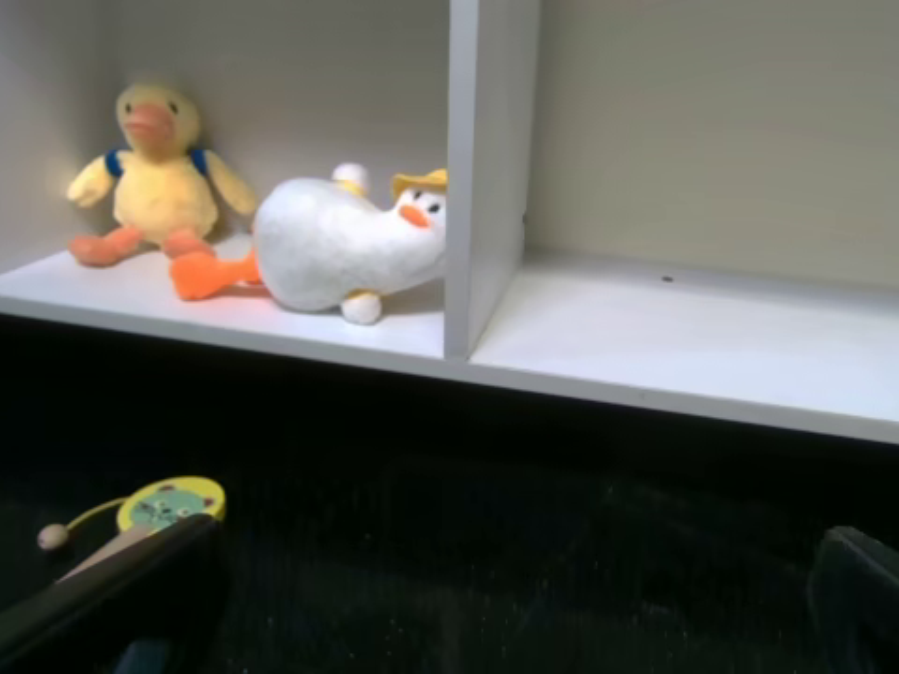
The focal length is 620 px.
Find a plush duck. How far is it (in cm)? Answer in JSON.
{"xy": [343, 253], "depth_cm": 33.7}
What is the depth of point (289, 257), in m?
0.34
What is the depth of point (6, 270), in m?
0.39
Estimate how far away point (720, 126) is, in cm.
42.7
